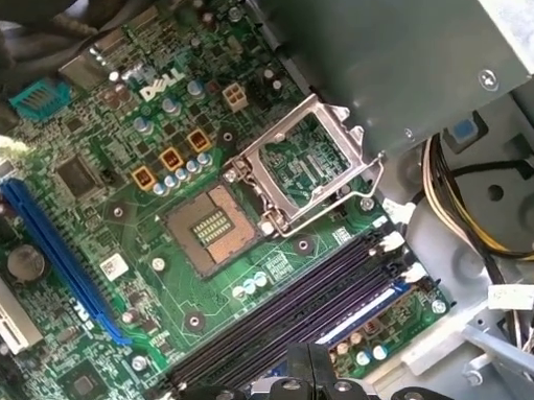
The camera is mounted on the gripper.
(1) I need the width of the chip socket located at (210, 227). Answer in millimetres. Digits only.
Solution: 39
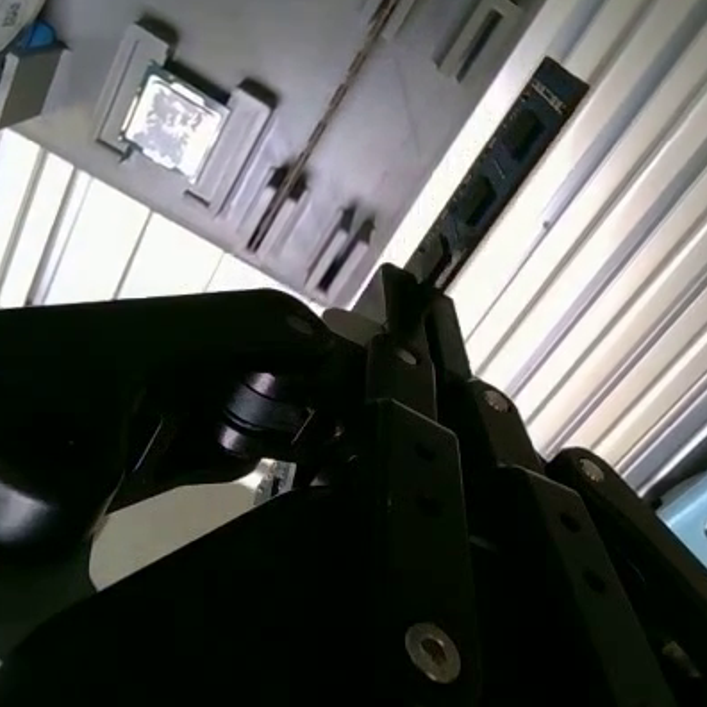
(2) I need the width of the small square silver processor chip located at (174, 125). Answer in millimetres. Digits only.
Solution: 36
